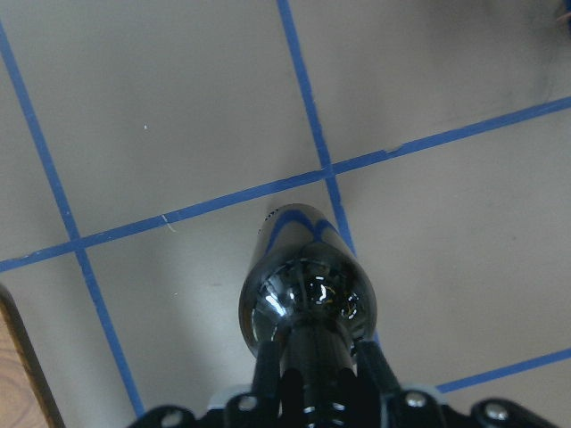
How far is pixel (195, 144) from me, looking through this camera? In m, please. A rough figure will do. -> About 0.37 metres.
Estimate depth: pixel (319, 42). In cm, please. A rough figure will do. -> About 36 centimetres.
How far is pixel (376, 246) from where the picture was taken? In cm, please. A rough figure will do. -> About 39 centimetres.
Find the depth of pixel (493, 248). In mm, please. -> About 388 millimetres.
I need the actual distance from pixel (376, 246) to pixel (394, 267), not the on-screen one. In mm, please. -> About 27 millimetres.
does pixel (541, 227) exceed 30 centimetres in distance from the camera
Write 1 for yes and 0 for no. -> 1
